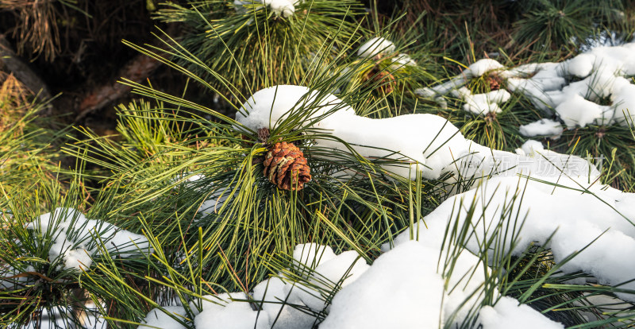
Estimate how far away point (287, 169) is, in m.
0.529
